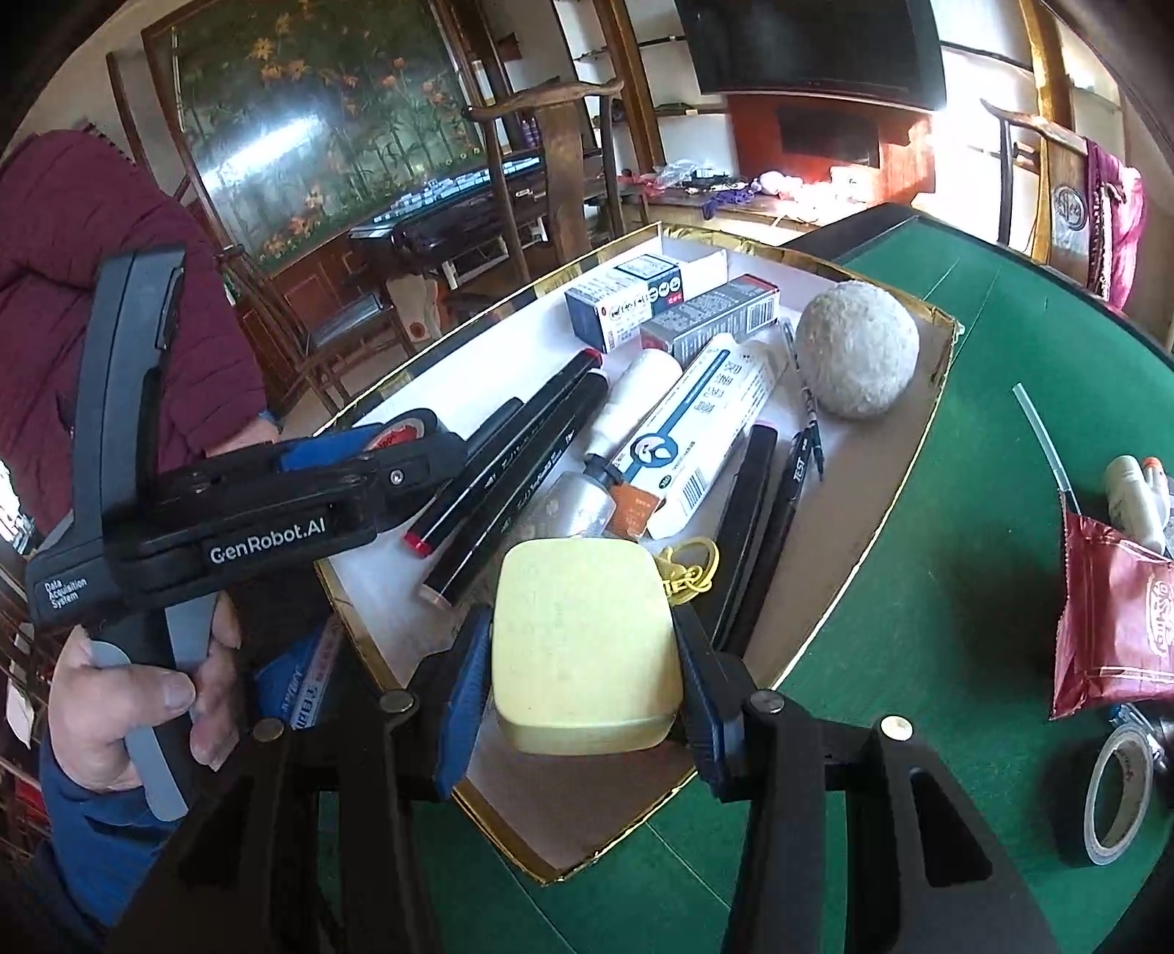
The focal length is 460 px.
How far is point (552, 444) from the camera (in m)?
0.21
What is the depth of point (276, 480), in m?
0.11
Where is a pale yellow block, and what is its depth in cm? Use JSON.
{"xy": [585, 647], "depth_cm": 10.1}
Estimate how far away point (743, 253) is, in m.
0.26
